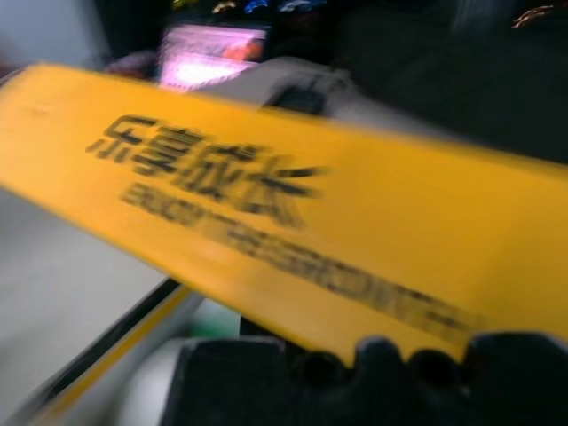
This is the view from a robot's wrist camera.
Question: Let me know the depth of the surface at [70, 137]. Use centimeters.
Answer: The depth is 14 cm.

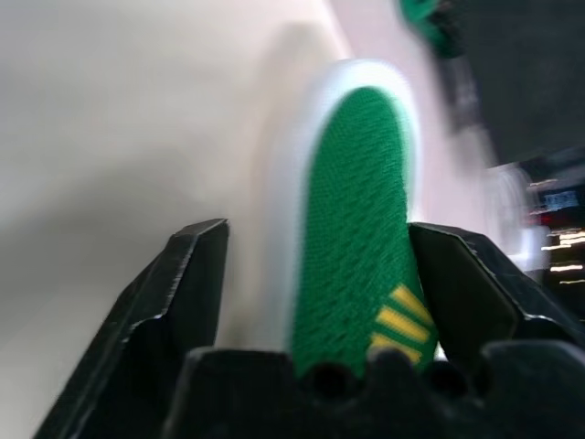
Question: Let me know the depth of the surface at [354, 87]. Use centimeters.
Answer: The depth is 11 cm.

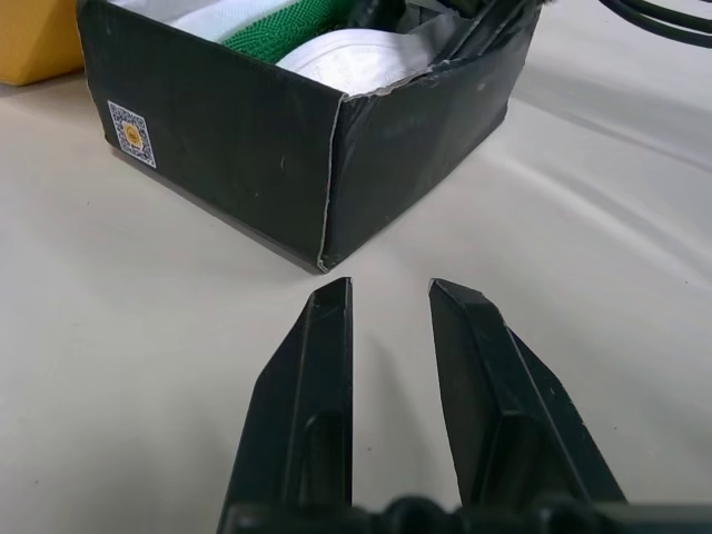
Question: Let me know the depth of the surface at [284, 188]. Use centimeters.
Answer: The depth is 15 cm.

